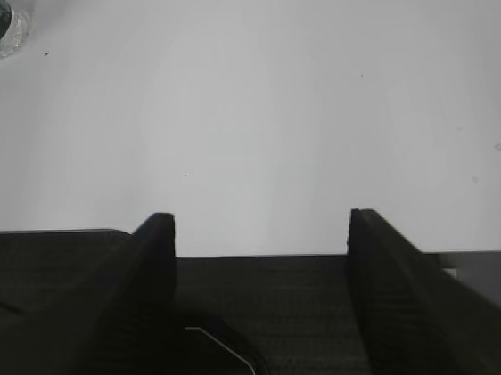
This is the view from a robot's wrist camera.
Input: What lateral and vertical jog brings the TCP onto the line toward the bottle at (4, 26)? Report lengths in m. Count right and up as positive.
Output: [-0.215, 0.015]
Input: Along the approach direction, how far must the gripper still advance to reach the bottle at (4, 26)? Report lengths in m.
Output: 0.293
